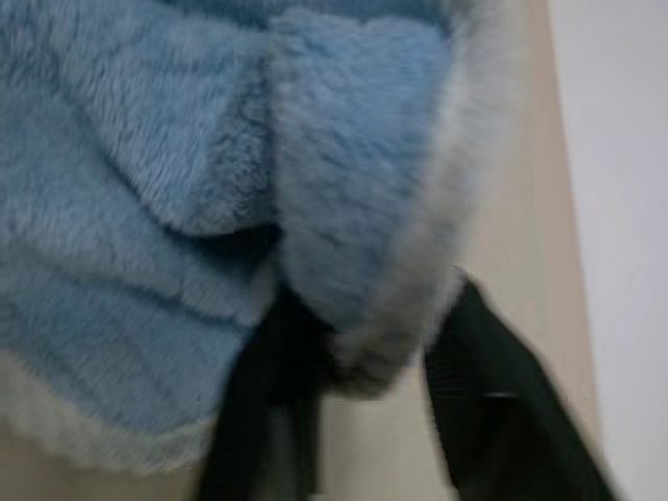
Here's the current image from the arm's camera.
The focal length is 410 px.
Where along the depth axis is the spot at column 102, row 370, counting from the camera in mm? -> 84 mm
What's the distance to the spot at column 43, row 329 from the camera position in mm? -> 77 mm
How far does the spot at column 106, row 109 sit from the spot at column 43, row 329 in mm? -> 43 mm
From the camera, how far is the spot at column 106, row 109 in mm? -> 68 mm
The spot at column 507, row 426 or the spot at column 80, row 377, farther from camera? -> The spot at column 80, row 377
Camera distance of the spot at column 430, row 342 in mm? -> 62 mm
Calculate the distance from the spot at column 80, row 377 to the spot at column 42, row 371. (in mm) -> 7 mm
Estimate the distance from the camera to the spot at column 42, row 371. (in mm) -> 79 mm
